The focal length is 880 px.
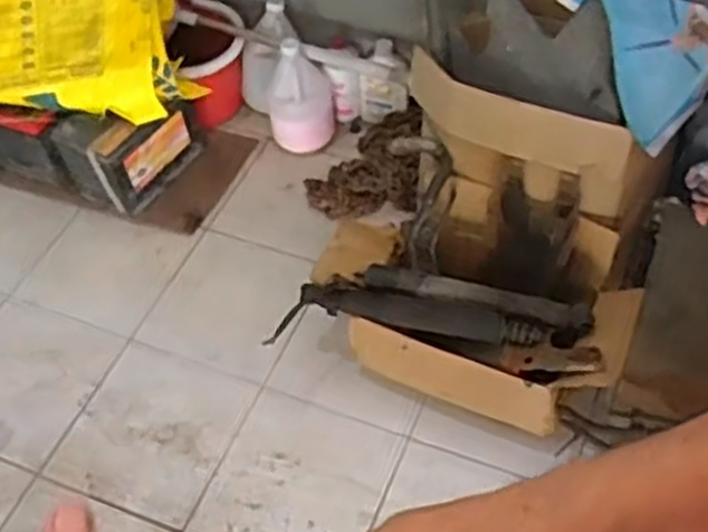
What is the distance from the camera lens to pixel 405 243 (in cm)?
160.9

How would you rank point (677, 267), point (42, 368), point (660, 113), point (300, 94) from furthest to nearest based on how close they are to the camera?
point (300, 94) → point (42, 368) → point (660, 113) → point (677, 267)

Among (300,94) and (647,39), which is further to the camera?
(300,94)

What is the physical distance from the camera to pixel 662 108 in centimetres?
144.3

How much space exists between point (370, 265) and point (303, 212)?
355mm

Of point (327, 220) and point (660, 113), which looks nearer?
point (660, 113)

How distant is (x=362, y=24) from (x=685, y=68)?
0.741m

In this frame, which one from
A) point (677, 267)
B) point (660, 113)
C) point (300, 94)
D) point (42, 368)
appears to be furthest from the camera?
point (300, 94)

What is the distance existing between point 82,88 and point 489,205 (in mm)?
824

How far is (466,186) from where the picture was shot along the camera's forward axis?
1587 mm

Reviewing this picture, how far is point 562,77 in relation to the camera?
4.760 ft

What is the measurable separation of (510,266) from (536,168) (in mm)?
211

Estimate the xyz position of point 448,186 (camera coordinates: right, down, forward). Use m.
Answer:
(0.175, -0.148, 1.615)

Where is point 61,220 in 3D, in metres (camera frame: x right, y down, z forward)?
(-0.615, -0.099, 1.912)

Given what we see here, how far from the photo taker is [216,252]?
1883 mm

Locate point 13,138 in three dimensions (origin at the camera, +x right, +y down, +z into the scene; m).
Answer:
(-0.739, -0.281, 1.964)

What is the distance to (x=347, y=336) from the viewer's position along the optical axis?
5.277ft

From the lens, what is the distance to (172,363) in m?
1.697

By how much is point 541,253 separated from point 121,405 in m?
0.806

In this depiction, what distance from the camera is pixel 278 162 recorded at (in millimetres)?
1980

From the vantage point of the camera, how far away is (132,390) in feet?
5.435

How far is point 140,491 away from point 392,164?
816mm

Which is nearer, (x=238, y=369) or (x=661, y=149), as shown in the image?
(x=661, y=149)
